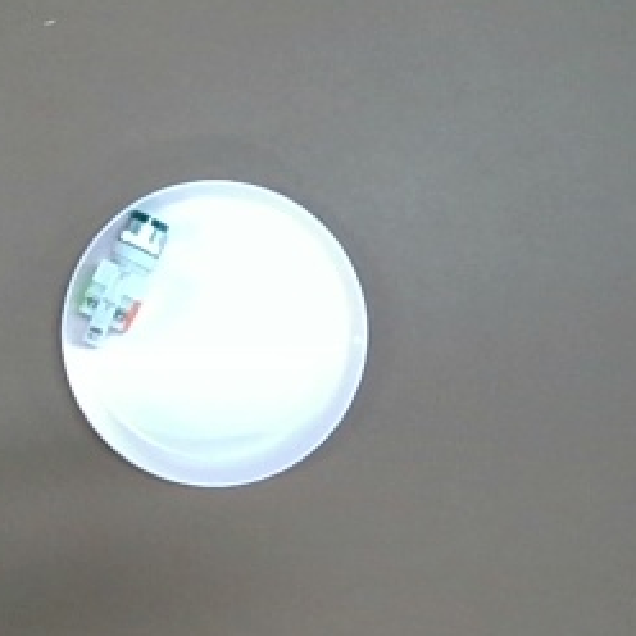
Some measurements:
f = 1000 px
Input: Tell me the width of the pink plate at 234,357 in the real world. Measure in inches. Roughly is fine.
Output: 7 inches
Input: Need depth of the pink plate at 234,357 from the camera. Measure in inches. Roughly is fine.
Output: 24 inches
